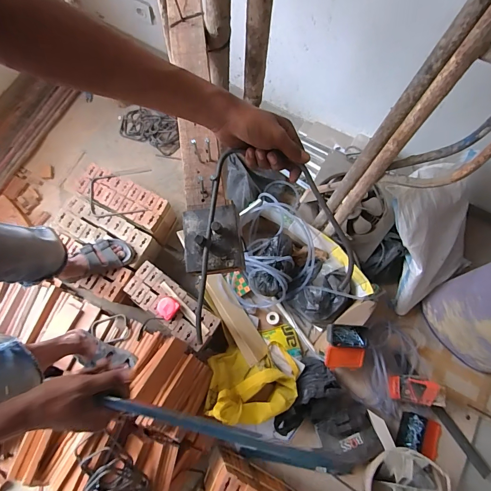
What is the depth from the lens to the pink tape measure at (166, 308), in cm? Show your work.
Opposite edges: (173, 298), (161, 318)
True size across the line of sight ≈ 7.8 cm
Size in pixels = √((173 − 161)² + (318 − 298)²) = 23 px
Focal length ≈ 330 px
Depth = focal length × true size ÷ size in pixels = 330 × 7.8 ÷ 23 = 111.9 cm
